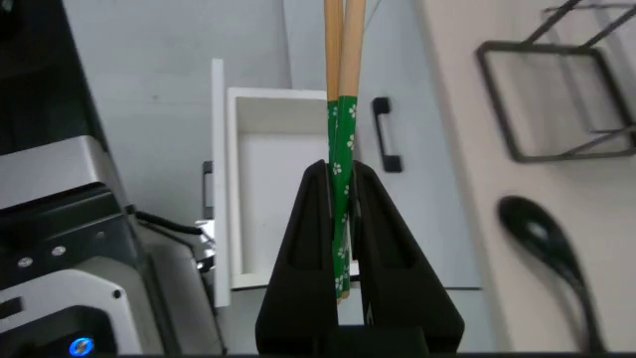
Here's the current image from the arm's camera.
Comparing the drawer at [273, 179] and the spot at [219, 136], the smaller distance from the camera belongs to the spot at [219, 136].
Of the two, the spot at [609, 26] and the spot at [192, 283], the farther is the spot at [192, 283].
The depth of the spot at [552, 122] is 10.9 inches.
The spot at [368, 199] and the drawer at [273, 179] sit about 21.6 inches from each other.
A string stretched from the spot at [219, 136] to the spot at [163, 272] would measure 15.3 inches.
